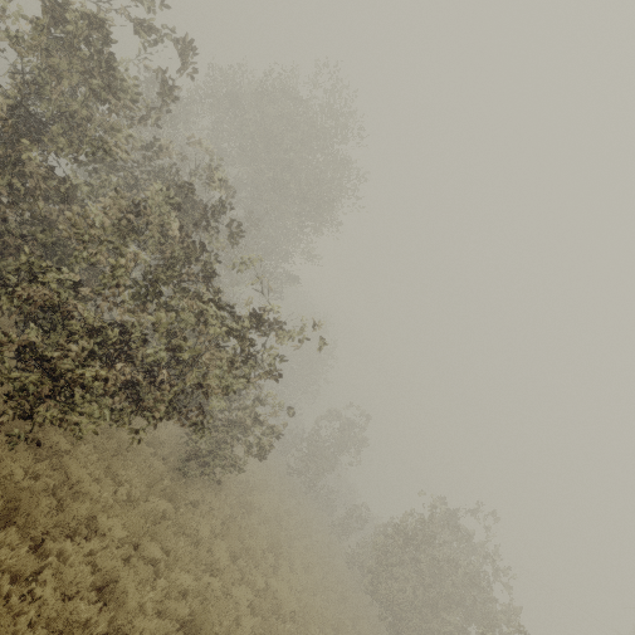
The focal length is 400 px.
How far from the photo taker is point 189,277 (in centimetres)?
825

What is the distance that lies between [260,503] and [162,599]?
10.5 m

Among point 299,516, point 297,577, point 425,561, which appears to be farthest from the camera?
point 299,516

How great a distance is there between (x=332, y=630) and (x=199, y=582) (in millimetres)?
7673

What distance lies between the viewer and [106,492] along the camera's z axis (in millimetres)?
8184

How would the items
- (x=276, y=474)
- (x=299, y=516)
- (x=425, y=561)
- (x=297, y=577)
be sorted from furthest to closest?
1. (x=276, y=474)
2. (x=299, y=516)
3. (x=425, y=561)
4. (x=297, y=577)

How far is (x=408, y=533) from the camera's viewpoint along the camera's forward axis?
16.8 meters

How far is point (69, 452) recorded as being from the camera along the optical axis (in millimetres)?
8483

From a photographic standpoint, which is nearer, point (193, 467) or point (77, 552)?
point (77, 552)

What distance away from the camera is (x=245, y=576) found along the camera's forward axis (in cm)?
1085

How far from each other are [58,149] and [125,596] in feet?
26.7

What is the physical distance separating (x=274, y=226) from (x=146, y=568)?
20638 millimetres

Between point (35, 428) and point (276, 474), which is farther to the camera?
point (276, 474)

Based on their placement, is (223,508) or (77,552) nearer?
(77,552)

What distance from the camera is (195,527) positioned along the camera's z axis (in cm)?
1013

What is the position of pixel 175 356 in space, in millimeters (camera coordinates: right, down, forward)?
(-2596, 723, 7335)

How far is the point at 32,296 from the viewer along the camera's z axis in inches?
255

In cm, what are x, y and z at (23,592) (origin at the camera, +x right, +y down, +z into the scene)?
(-390, 365, 519)

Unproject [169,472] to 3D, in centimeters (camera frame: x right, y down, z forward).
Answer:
(-437, 455, 1163)

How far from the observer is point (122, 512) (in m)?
8.18

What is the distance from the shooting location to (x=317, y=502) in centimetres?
3016

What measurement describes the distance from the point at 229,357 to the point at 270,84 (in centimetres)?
1862

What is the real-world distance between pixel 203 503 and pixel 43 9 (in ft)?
38.9
